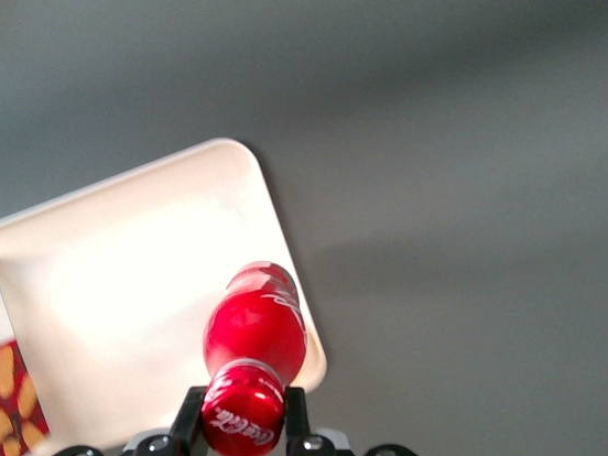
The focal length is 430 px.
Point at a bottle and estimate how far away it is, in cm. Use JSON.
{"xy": [253, 330], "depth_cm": 17.0}
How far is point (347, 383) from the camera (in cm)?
43.8
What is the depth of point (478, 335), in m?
0.42
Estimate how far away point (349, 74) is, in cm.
38.9
